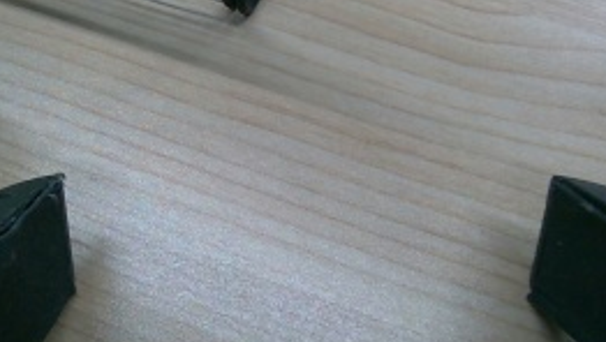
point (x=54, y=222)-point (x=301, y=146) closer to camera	Point (x=54, y=222)
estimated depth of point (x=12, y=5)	12 cm
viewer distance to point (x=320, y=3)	13 cm
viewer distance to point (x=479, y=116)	12 cm
